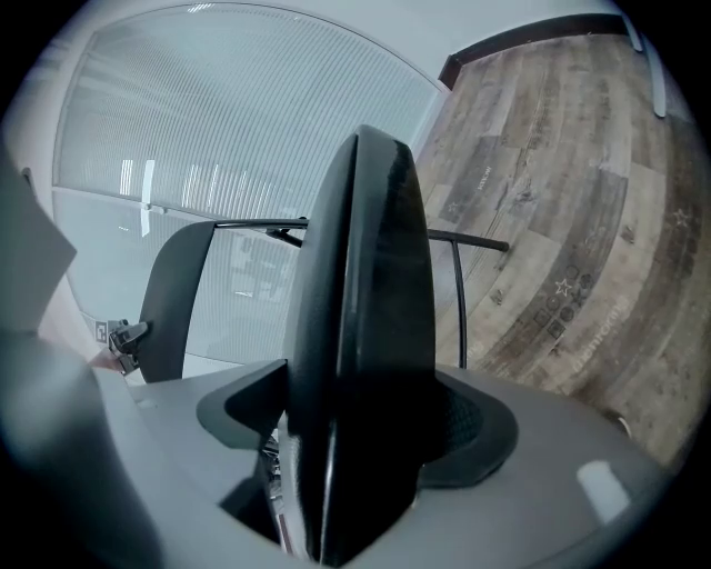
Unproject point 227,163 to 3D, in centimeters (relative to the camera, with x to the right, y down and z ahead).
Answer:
(-55.4, -51.1, 53.3)

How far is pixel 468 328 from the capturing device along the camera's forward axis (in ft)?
1.263

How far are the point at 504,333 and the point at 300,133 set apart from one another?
982 mm

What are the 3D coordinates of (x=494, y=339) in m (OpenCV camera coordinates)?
(0.330, 0.137, 0.317)

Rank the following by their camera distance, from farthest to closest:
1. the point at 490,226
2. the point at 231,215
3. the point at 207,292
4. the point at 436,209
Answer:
the point at 207,292, the point at 231,215, the point at 436,209, the point at 490,226

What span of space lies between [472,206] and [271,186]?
0.793 metres

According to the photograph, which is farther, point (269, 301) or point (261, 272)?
point (269, 301)

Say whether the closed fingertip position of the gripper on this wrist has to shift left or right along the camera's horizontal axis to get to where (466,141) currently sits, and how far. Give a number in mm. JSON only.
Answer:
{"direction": "right", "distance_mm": 435}

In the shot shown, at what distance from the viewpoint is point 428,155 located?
2.142ft

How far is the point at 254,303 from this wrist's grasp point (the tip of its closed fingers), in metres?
1.015

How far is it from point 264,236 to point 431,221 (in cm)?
73.2

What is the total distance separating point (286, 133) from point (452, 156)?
2.274ft

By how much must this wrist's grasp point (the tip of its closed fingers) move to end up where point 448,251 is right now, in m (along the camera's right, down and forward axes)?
(0.305, -0.148, 0.386)

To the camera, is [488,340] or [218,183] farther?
[218,183]

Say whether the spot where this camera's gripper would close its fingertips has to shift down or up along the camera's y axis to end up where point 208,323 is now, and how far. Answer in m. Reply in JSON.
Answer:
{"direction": "down", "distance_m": 0.227}

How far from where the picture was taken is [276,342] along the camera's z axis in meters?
1.125

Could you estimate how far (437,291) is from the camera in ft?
1.641

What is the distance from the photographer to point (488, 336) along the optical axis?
1.093 ft

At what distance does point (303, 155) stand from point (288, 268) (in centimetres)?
56.6

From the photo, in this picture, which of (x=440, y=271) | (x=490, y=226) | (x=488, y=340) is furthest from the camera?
(x=440, y=271)

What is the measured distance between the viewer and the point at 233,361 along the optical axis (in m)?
1.110

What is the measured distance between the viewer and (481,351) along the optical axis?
0.336 meters

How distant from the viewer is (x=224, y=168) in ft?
1.768

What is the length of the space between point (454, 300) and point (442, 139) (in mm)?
722

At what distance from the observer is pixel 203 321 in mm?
865

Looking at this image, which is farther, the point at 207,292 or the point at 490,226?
the point at 207,292

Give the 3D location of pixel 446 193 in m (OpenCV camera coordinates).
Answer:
(0.337, -0.325, 0.536)
